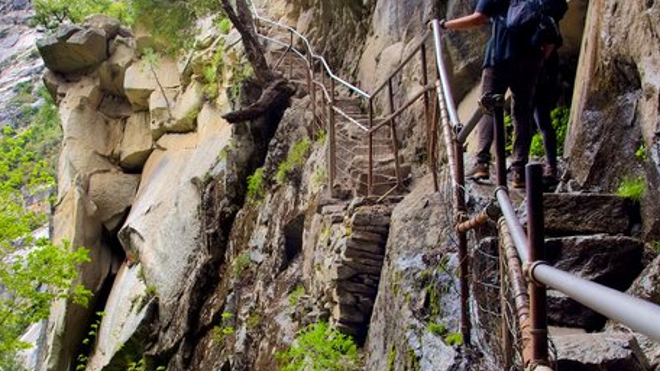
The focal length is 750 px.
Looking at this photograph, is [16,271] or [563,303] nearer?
[563,303]

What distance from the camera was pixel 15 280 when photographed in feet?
38.7

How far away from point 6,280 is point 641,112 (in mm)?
10106

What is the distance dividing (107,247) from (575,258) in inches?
620

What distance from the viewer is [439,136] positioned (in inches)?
276

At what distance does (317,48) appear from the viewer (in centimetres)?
1478

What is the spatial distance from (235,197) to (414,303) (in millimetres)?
8134

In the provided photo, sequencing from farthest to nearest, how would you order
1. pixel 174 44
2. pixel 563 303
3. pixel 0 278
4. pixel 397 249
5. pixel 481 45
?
pixel 174 44 > pixel 0 278 > pixel 481 45 > pixel 397 249 > pixel 563 303

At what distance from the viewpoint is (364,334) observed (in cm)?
688

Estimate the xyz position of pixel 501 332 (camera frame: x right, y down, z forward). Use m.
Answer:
(0.82, 0.72, 3.80)

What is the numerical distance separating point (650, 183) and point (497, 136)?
117 centimetres

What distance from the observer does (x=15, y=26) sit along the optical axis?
56454mm

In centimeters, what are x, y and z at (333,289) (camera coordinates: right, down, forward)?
(1, 97, 705)

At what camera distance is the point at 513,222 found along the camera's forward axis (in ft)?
8.94

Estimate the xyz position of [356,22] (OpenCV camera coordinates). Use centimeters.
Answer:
(43, -294, 1378)

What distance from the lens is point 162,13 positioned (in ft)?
54.0

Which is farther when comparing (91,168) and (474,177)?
(91,168)

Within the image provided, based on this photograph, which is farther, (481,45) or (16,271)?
(16,271)

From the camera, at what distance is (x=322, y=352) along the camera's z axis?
6.46 meters

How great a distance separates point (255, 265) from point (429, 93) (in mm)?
5178

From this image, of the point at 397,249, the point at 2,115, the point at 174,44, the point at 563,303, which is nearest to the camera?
the point at 563,303

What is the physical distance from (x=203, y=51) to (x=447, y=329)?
1337 cm

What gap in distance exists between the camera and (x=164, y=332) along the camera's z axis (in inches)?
505
